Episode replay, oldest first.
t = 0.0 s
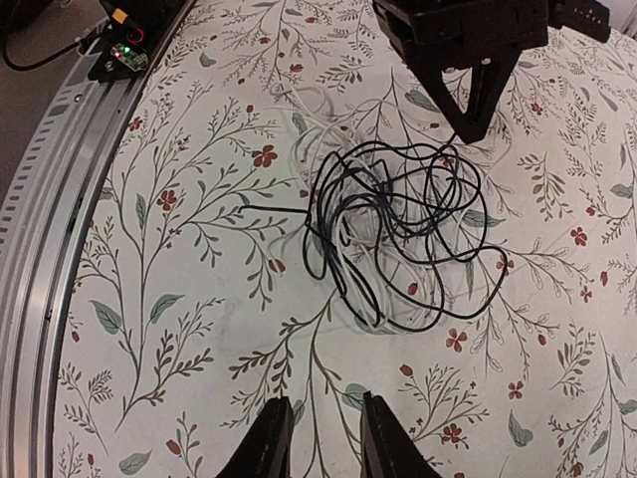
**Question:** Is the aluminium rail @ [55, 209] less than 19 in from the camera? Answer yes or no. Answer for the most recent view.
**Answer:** Yes

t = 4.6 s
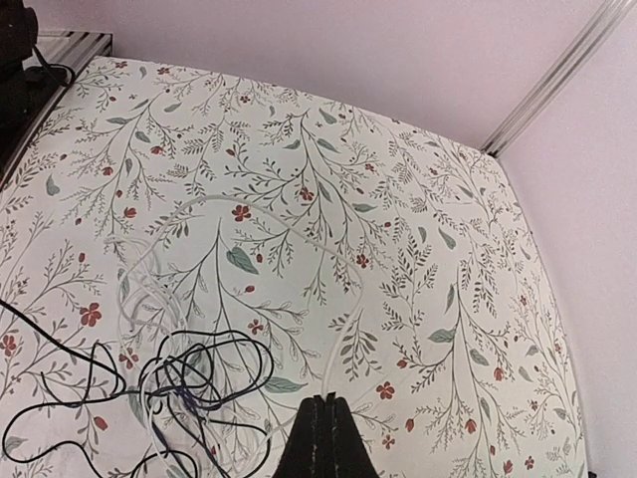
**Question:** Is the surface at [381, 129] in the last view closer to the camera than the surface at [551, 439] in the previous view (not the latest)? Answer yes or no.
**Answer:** No

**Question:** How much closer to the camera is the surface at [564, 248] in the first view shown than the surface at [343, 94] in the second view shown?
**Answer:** 12.9 in

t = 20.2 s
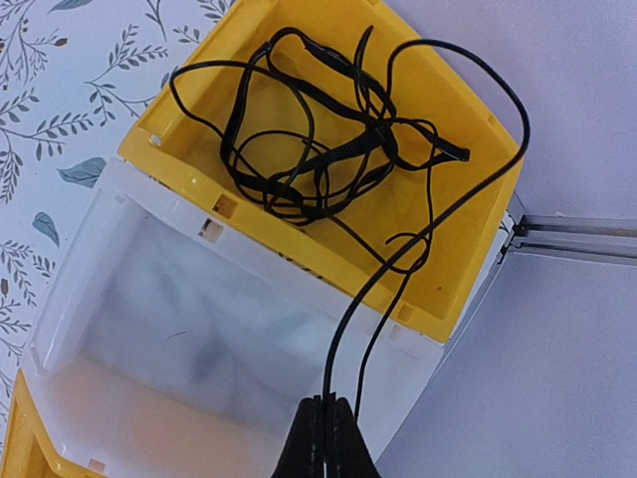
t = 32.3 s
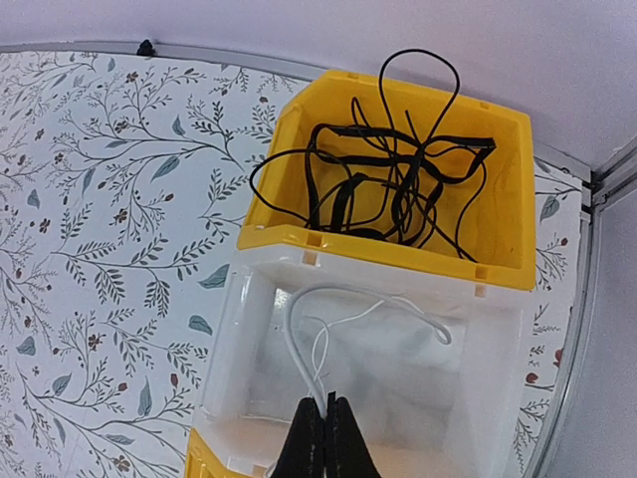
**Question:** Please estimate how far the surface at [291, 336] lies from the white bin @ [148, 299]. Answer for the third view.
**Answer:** ~3.5 in

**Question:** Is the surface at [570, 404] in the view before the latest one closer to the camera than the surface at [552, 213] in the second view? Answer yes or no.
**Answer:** Yes

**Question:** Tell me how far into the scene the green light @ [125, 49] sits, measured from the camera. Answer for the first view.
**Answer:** ~10.5 in

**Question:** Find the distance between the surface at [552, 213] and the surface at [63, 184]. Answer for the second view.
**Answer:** ~26.8 in

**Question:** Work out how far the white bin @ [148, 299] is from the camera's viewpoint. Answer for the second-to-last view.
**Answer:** ~6.7 in

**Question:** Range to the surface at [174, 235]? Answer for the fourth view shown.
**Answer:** ~10.2 in

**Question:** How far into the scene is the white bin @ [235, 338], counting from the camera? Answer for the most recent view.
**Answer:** ~7.5 in

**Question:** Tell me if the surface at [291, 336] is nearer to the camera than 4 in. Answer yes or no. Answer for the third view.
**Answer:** No

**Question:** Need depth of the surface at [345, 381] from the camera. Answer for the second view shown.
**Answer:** ~10.4 in

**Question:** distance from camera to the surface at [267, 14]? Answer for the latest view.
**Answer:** ~11.0 in

